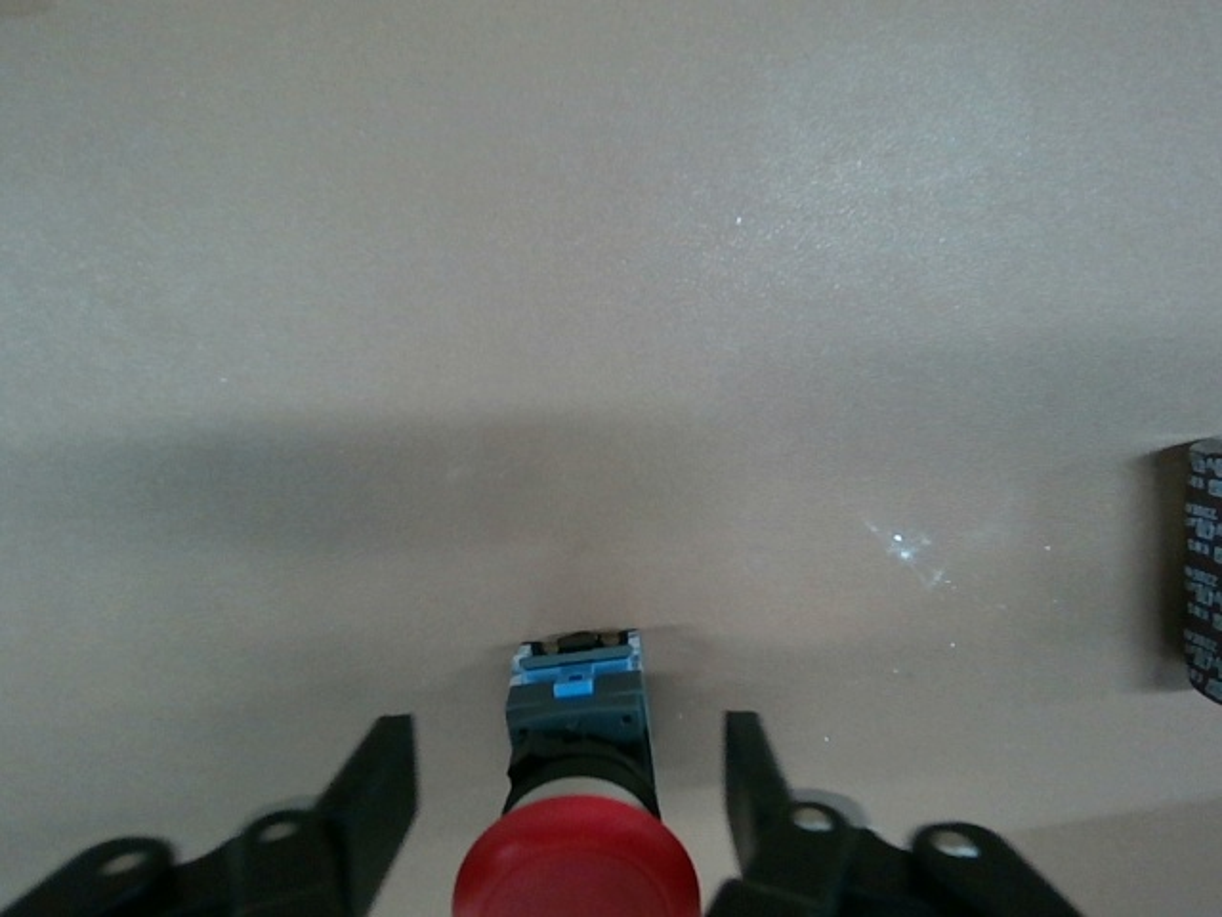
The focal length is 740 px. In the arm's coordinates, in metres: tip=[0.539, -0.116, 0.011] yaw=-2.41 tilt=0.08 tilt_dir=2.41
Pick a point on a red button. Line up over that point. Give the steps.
Red button: pixel (573, 870)
Going straight down, the gripper lands at: (575, 698)
Offset right in the picture ≈ 0.004 m
Offset up in the picture ≈ 0.012 m, ignoring height (the point only appears below the landing spot because of the viewpoint)
Picture right, in the arm's axes = (cos(yaw), sin(yaw)) = (cos(-2.41), sin(-2.41)) = (-0.744, -0.668)
Picture up, in the arm's axes = (-sin(yaw), cos(yaw)) = (0.668, -0.744)
Move = offset right × picture right + offset up × picture up = 0.004 × (-0.744, -0.668) + 0.012 × (0.668, -0.744) = (0.005, -0.012) m
Target = tip + move = (0.539, -0.116) + (0.005, -0.012) = (0.544, -0.128) m
Distance to move = √(0.005² + (-0.012)²) = 0.013 m
Lined up before the move (within 0.02 m)? 0.013 < 0.02, so yes
